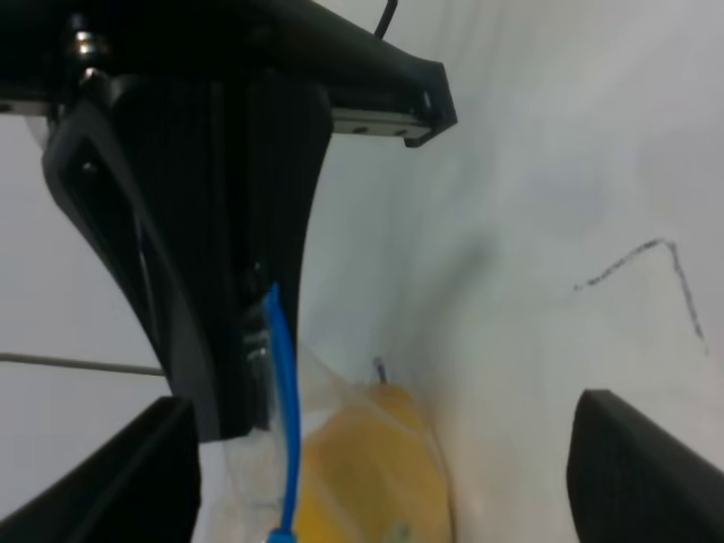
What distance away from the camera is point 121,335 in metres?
0.494

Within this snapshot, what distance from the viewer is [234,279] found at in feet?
0.387

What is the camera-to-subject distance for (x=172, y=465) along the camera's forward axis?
0.108m

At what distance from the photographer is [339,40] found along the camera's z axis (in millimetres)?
146

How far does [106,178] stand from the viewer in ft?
0.421

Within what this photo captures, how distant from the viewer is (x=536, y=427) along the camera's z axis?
0.220m

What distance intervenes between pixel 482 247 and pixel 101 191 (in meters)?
0.164

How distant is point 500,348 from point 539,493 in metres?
0.051

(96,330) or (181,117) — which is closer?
(181,117)

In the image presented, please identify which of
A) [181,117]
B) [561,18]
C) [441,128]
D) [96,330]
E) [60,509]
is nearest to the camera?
[60,509]

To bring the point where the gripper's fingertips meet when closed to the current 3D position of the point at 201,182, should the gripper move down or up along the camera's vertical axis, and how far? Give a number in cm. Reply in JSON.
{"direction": "up", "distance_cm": 4.6}

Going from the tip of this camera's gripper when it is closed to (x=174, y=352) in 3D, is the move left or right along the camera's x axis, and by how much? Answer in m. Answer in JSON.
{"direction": "left", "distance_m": 0.038}

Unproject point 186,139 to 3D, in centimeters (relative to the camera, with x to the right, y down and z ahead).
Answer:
(-3.1, -2.3, 11.6)

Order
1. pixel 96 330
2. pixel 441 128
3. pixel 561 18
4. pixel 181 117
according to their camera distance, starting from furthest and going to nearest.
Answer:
1. pixel 96 330
2. pixel 561 18
3. pixel 441 128
4. pixel 181 117

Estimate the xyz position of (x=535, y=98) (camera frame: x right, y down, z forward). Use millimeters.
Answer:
(60, -64, 248)

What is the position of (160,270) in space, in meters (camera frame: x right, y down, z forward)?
(-0.036, -0.001, 0.121)

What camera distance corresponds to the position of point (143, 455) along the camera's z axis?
0.321 feet

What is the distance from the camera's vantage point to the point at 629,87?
20.6cm

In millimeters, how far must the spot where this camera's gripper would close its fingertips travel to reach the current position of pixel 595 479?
35

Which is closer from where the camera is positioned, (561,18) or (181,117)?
(181,117)

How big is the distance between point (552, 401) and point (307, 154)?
0.417ft

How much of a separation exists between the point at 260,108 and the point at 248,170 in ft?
0.039

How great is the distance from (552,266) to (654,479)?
0.138 m

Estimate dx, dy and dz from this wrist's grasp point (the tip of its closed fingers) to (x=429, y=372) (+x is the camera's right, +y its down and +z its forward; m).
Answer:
(0.022, 0.011, 0.164)

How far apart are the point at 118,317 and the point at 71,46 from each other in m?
0.410

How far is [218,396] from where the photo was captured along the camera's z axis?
0.114 m

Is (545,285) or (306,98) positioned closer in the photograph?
(306,98)
